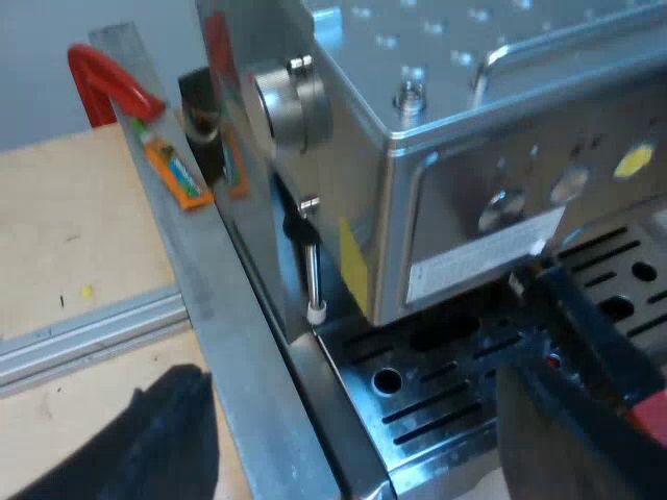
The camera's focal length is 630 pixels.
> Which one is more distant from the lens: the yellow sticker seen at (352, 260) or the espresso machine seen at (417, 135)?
yellow sticker
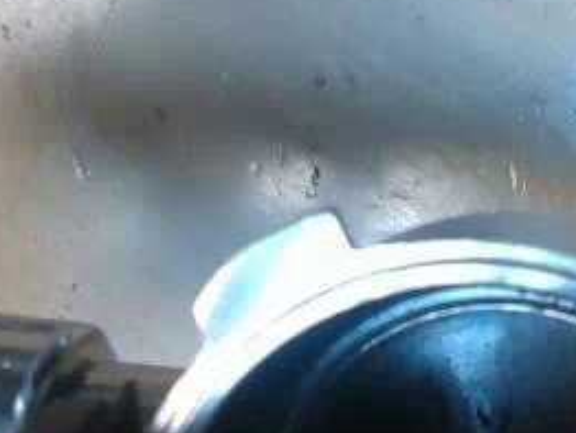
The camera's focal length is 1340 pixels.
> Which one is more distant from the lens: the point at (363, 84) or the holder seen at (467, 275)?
point at (363, 84)
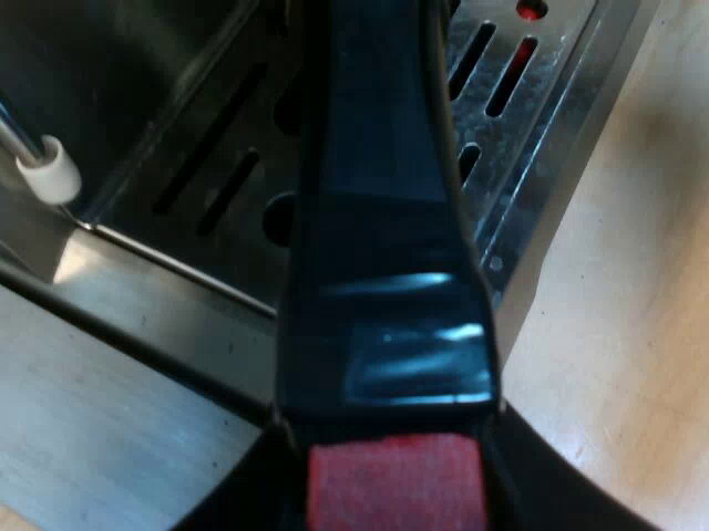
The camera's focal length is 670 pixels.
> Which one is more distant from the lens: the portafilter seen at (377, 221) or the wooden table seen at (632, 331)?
wooden table
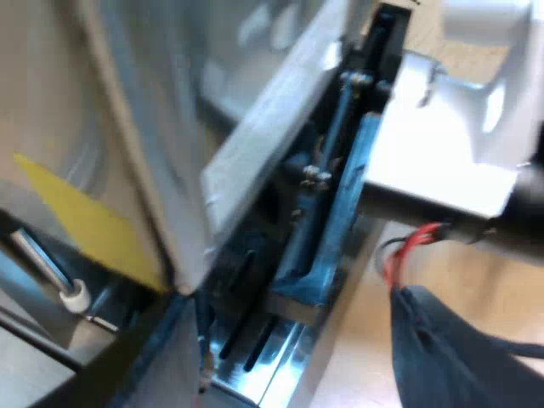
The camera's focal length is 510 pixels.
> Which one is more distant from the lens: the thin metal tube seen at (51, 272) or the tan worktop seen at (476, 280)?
tan worktop
